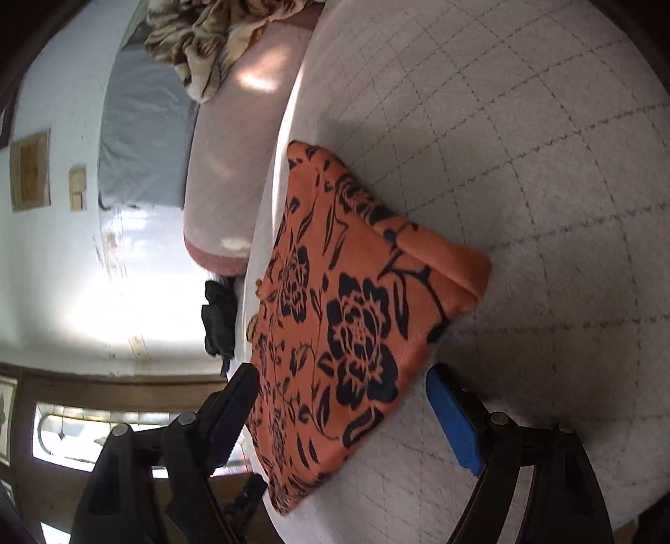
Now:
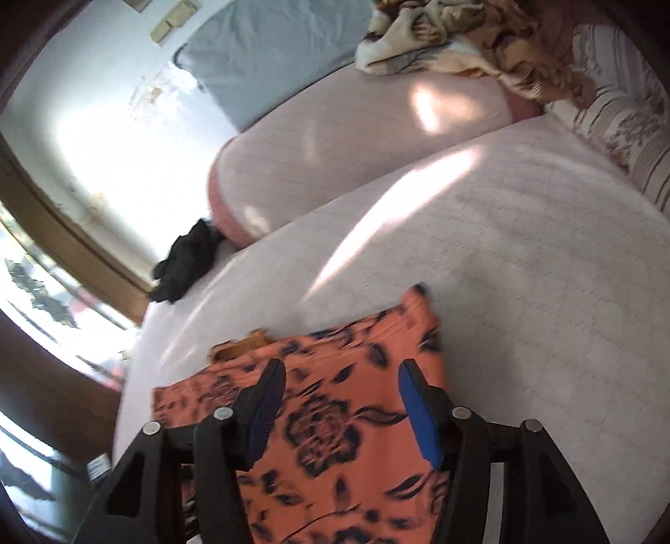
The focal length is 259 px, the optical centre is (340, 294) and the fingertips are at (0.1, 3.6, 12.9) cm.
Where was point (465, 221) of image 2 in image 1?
[308, 101]
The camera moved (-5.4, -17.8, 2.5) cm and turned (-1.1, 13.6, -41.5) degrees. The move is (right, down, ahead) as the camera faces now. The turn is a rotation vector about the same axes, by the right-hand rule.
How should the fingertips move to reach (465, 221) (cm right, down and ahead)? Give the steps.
In image 1: (308, 101)
Lens distortion: too large to triangulate
Estimated depth ≈ 26.0 cm
Right of the camera ≈ 14.2 cm
Down from the camera ≈ -8.3 cm
Offset = (right, down, depth) - fingertips = (14.2, -8.3, 26.0) - (0.1, 3.6, 12.9) = (14.1, -11.9, 13.1) cm
Between the fingers? no
